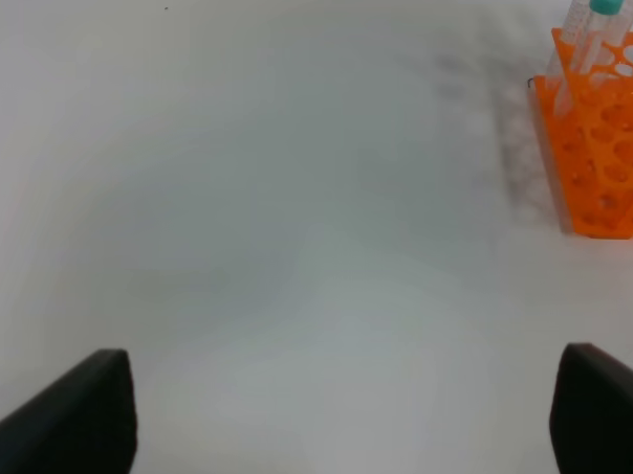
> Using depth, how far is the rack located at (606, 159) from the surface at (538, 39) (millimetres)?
227 mm
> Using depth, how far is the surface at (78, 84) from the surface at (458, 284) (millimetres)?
370 mm
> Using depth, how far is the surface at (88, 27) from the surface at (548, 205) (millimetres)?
451 mm
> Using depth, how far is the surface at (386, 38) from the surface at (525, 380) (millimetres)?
557 mm
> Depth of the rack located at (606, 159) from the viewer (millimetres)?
454 mm
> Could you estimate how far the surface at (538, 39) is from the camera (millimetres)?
631 mm
